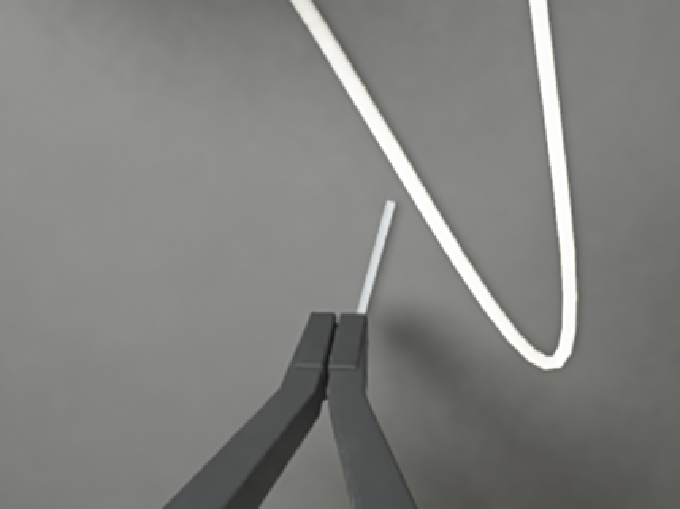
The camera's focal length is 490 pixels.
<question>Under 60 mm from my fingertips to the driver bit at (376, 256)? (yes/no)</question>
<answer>yes</answer>
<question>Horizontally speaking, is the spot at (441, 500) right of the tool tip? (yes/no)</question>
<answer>yes</answer>
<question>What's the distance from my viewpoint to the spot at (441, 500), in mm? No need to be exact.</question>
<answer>203 mm</answer>
